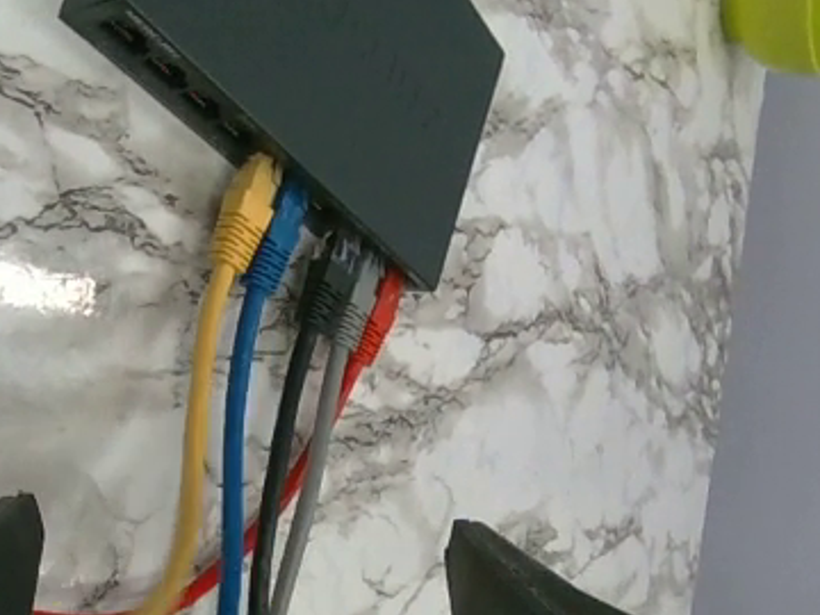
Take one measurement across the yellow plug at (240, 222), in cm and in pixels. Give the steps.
True size ~ 3.6 cm
Edges: (219, 266), (272, 160)
Size in pixels = sqrt((272 - 219)**2 + (266 - 160)**2) = 119 px
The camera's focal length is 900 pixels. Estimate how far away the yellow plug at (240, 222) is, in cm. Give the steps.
Depth = focal length * true size / size in pixels = 900 * 3.6 / 119 = 27.2 cm
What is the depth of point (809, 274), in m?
0.715
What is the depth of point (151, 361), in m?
0.257
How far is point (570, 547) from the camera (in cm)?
50.9
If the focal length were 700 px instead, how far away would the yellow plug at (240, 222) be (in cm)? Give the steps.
Depth = focal length * true size / size in pixels = 700 * 3.6 / 119 = 21.2 cm
